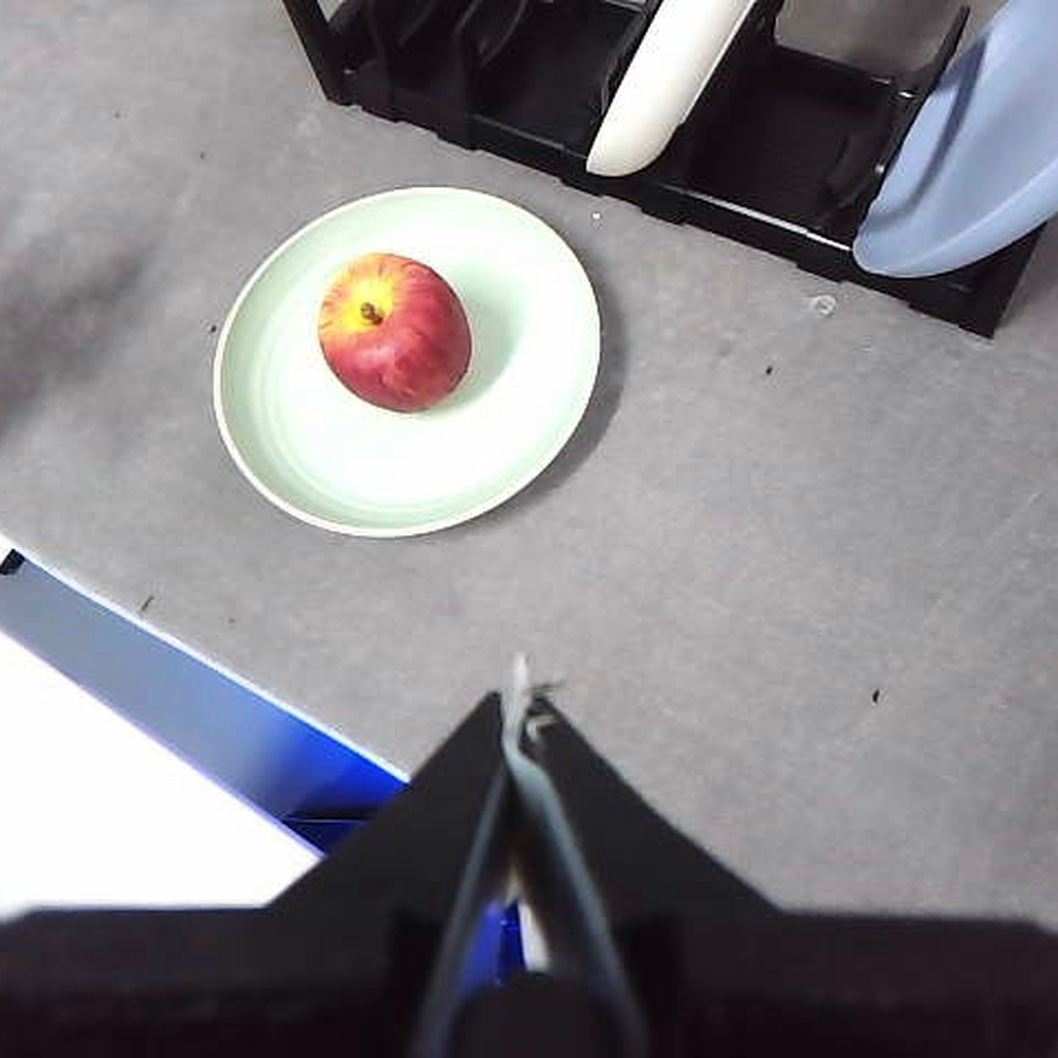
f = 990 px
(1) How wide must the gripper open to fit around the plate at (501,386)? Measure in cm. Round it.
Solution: roughly 20 cm
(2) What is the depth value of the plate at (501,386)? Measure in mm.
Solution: roughly 511 mm
